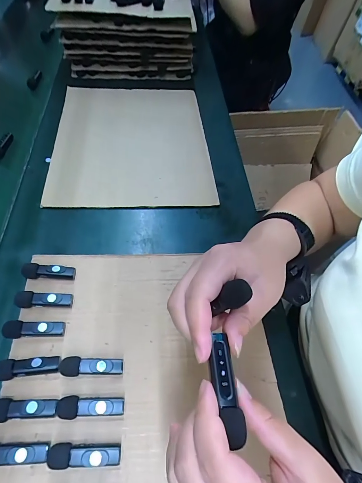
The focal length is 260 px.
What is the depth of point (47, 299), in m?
0.301
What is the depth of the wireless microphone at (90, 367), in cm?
27.5
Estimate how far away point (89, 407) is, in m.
0.249
